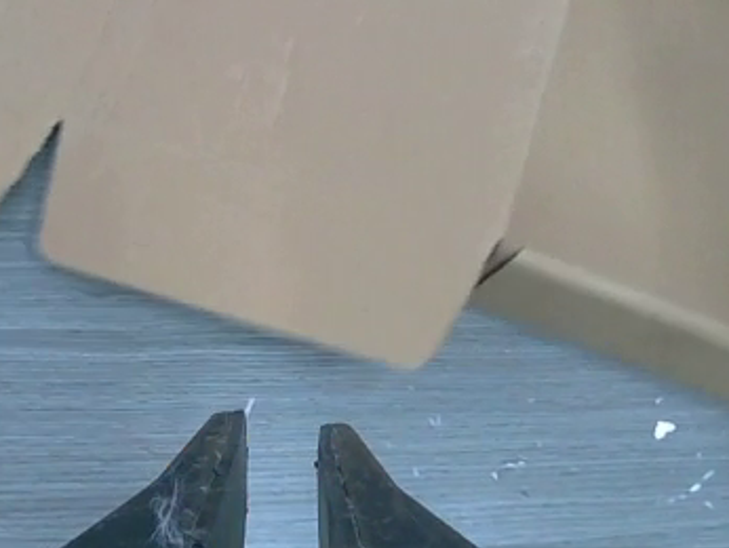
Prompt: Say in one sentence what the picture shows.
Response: A close view of brown cardboard flaps on a grey-blue streaked surface, with two dark, open gripper fingers at the bottom.

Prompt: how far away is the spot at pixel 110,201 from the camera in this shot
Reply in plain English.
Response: Close to 29.2 cm.

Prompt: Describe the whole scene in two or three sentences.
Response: Brown cardboard with flaps, seemingly part of an open box, fills the upper part of the view. It rests on a grey-blue surface with streaky, wood-like grain and a few white specks at the lower right. Two dark gripper fingers reach in from the bottom edge with an empty gap between them.

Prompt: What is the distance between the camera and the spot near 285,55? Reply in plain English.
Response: The spot near 285,55 sits about 30.1 cm away.

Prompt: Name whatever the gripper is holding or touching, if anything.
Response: Nothing; the jaws are open and empty.

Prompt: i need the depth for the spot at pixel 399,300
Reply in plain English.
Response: 29.7 cm from the camera.

